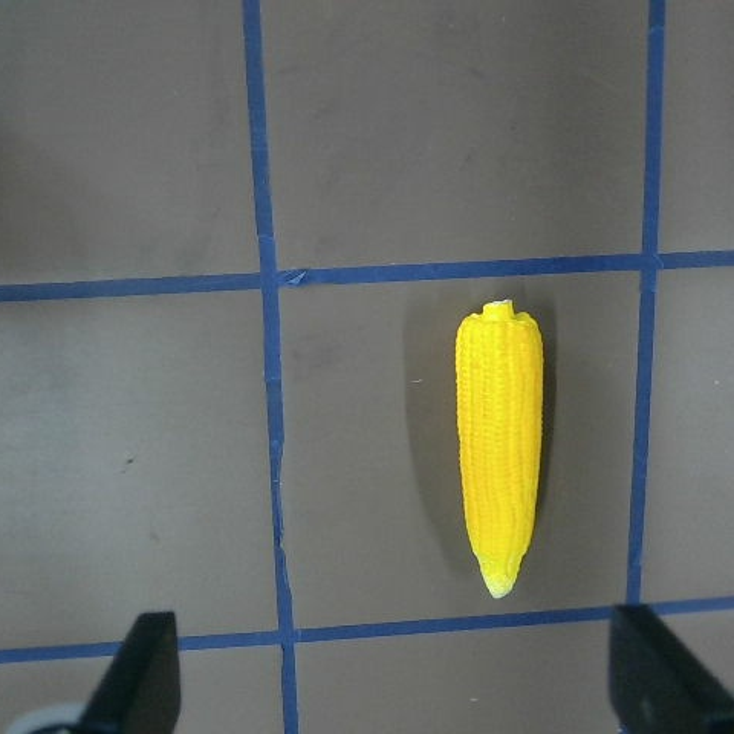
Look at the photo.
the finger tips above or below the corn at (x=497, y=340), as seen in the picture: below
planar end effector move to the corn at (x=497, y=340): 0.08 m to the right, 0.05 m up
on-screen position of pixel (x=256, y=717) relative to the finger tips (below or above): below
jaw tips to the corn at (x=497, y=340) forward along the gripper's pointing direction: 0.25 m
